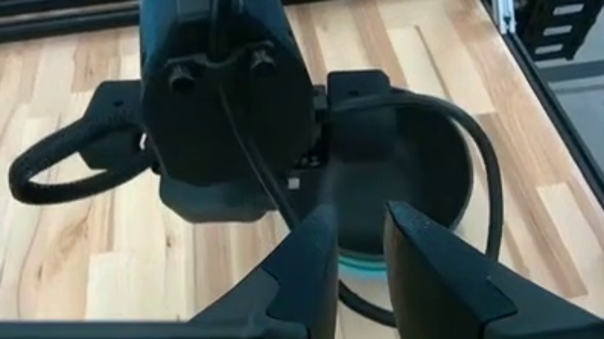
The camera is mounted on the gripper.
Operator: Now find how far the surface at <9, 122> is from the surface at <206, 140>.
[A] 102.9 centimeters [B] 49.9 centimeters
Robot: B
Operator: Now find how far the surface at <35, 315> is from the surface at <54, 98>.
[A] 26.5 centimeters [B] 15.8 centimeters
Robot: A
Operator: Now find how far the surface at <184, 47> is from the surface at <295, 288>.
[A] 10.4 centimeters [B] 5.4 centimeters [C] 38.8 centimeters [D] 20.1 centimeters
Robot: A
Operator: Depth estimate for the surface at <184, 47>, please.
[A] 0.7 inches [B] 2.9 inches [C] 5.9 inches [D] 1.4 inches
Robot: C
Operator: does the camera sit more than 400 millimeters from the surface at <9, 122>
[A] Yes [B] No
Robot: A
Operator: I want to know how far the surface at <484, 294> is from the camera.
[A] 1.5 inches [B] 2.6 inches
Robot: B
